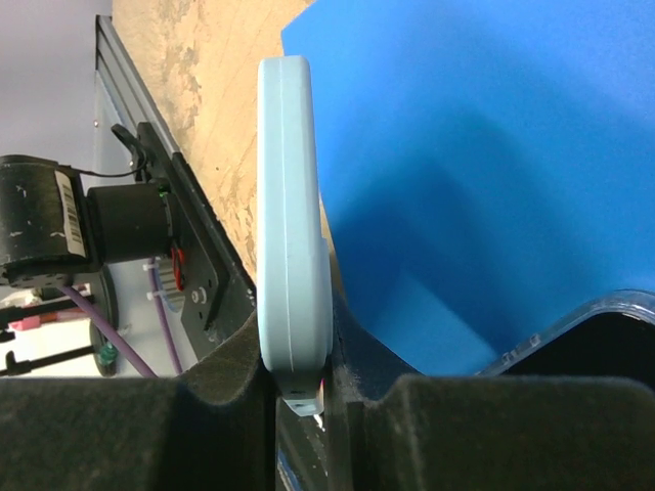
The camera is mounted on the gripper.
At what distance from the camera does the spot at (341, 110) appear?
Answer:
Approximately 17.4 cm.
What is the depth value of the spot at (464, 433)?
Answer:
Approximately 3.2 cm.
Find the depth of the spot at (138, 299).
Answer:
Approximately 52.2 cm.
Find the distance between the spot at (253, 284) and the camera.
Answer:
Approximately 29.9 cm.
If you measured from the camera, would the spot at (493, 31) or the spot at (20, 129) be closer?
Answer:
The spot at (493, 31).
distance from camera to the spot at (586, 38)?
Answer:
Approximately 10.6 cm.
need distance the spot at (586, 38) to the spot at (20, 129)
Answer:
Approximately 63.4 cm.
I'd like to know the distance between the spot at (341, 110) and the spot at (464, 433).
Answer:
Approximately 15.6 cm.
